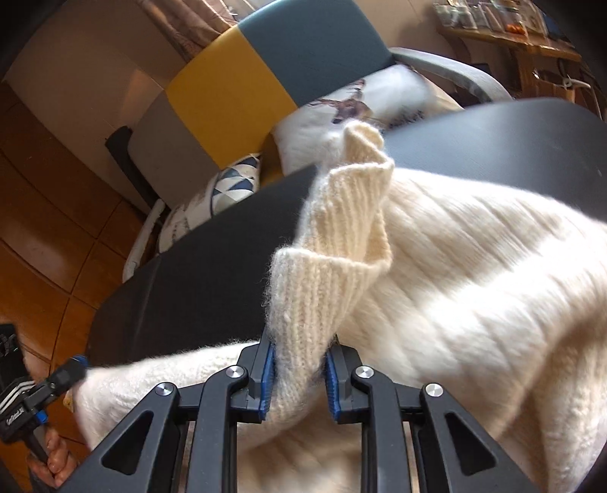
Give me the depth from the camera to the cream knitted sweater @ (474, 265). Maybe 0.105m.
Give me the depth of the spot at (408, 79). Maybe 0.401m.
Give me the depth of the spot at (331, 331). Maybe 0.090m.
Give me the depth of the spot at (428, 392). Maybe 0.061m.
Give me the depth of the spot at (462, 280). Maybe 0.108m.
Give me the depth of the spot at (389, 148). Maybe 0.221m.
